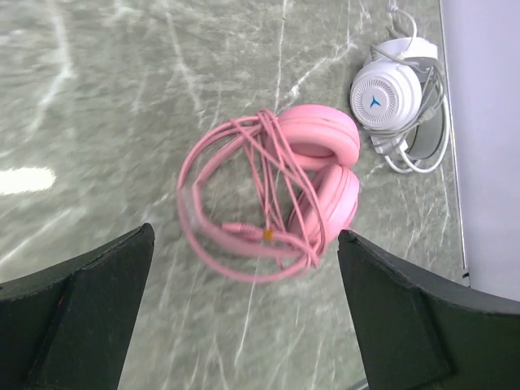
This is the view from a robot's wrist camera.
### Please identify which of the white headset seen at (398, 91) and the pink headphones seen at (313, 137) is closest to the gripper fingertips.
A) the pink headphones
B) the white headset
A

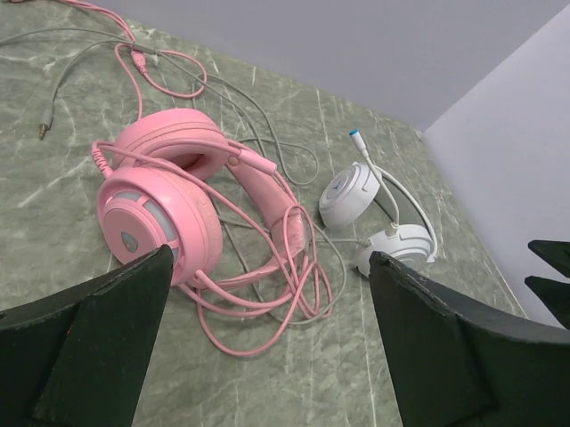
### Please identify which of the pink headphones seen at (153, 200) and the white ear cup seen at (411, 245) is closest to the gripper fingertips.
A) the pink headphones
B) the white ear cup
A

